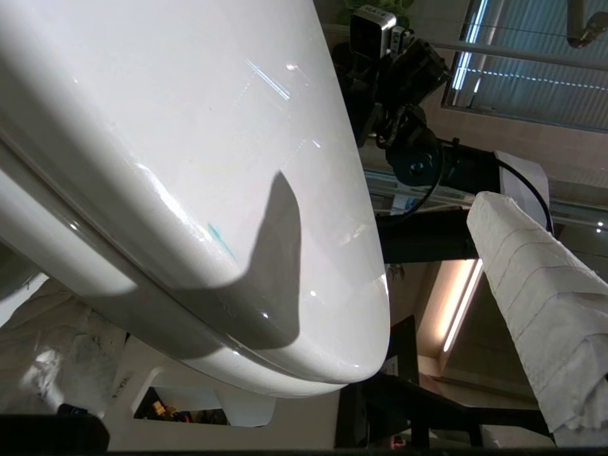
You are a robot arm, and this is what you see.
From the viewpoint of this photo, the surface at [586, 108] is 132.4 centimetres away.
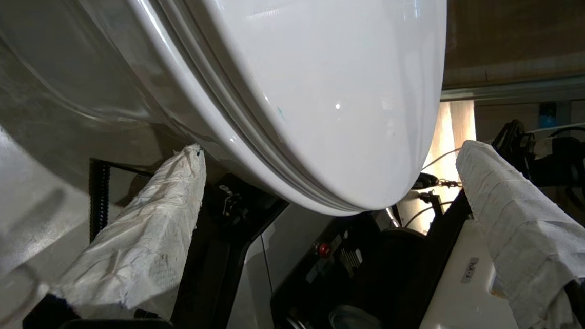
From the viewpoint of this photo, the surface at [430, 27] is 35.1 centimetres away.
